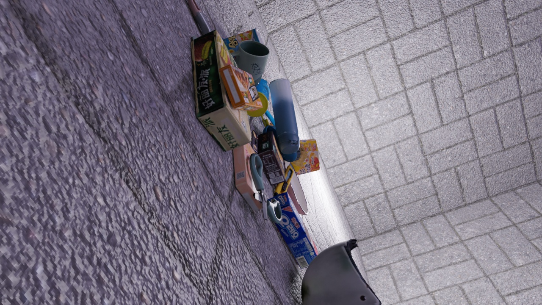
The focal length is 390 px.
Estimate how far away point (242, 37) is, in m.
1.065
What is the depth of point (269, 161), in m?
1.018
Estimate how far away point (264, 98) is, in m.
1.106
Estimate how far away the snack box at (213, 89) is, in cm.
77.6
